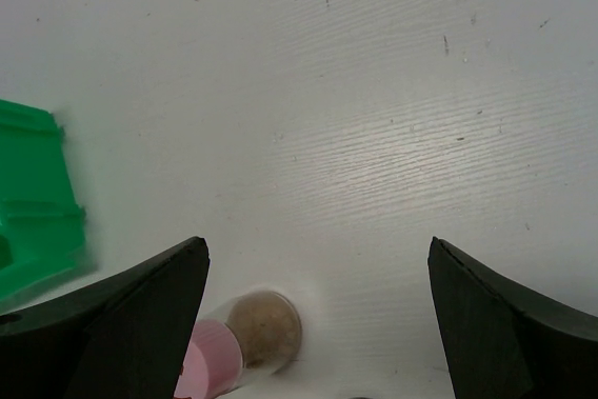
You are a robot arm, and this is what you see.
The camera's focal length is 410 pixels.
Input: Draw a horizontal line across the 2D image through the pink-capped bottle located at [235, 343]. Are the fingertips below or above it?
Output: above
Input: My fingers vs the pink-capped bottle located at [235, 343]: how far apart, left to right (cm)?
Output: 5.5 to the left
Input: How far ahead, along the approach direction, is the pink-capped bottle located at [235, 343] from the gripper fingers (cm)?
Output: 1.0
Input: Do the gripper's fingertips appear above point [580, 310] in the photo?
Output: yes
